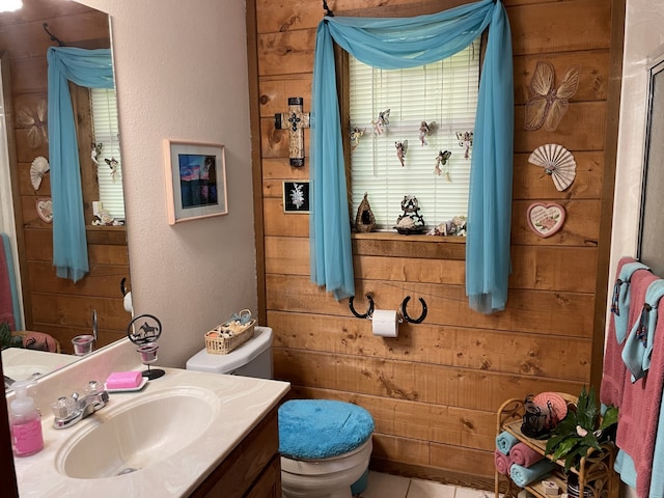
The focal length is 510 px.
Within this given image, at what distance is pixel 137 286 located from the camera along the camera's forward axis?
180 cm

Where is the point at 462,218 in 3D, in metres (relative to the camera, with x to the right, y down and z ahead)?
(0.60, -0.14, 2.38)

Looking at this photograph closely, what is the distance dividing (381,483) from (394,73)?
199cm

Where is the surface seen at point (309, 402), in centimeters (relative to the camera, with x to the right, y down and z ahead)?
(-10, 67, 226)

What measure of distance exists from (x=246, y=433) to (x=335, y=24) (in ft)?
5.93

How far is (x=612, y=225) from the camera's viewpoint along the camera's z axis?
6.96 ft

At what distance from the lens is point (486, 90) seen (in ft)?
6.97

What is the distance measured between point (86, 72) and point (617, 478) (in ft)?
7.59

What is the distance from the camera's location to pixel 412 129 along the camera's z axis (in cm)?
242

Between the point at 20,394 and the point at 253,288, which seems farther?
the point at 253,288

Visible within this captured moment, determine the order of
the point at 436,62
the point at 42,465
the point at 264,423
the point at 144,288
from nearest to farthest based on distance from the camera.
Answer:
1. the point at 42,465
2. the point at 264,423
3. the point at 144,288
4. the point at 436,62

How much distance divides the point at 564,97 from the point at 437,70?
56 centimetres

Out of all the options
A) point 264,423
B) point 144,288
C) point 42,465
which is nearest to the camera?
point 42,465

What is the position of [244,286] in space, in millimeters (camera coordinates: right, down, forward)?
(-440, 190, 2572)

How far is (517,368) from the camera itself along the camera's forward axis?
92.6 inches

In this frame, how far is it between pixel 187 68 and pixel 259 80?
0.57 metres

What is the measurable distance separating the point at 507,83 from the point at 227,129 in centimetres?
124

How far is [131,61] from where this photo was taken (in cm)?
174

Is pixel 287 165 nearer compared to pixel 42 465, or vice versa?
pixel 42 465

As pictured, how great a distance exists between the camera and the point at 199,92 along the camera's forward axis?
2.13m

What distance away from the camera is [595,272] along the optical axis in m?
2.19

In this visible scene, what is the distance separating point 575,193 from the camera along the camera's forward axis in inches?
85.4

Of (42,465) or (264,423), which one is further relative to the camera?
(264,423)
